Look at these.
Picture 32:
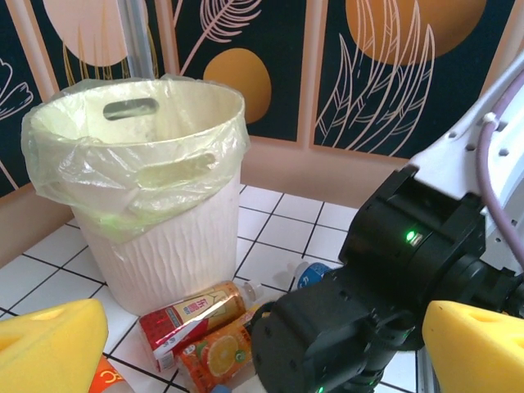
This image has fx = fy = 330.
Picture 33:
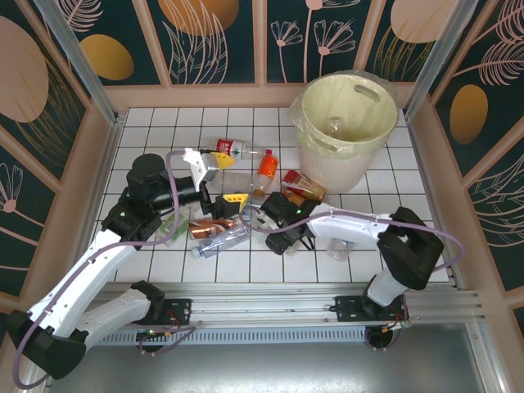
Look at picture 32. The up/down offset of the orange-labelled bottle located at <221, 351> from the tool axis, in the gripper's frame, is 10.6 inches down.
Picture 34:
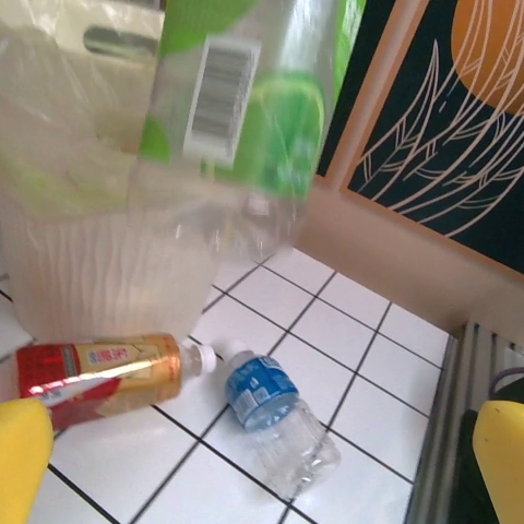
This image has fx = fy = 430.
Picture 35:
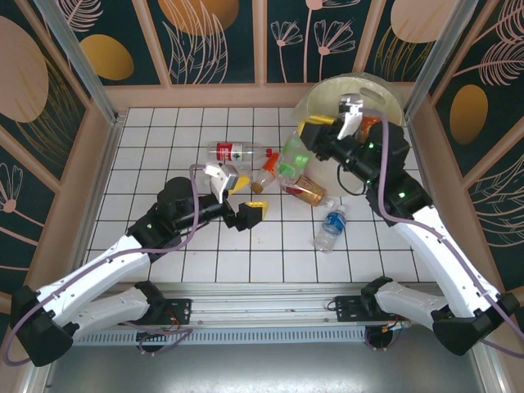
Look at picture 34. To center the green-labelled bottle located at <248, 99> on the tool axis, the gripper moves 0.2 inches left and 2.4 inches up.
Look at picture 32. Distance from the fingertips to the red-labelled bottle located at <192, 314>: 14.4 inches.
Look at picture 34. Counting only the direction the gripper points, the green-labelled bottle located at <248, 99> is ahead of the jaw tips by 2.6 inches.
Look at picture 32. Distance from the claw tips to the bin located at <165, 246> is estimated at 13.3 inches.
